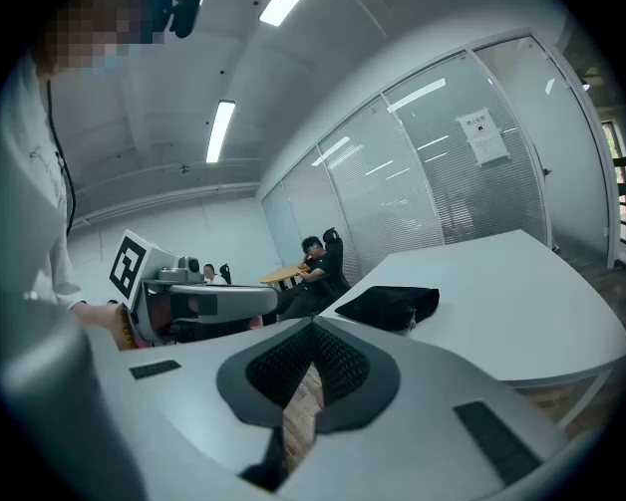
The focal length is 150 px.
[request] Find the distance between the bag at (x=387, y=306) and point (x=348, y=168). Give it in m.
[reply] 1.70 m
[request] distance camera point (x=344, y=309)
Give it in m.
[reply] 0.56 m
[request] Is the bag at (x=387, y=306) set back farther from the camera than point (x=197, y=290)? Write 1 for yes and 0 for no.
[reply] 1
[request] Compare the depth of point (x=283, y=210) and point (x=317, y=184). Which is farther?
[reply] Point (x=283, y=210)
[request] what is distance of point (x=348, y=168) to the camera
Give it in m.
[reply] 1.65 m
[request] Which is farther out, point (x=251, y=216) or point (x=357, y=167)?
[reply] Point (x=251, y=216)
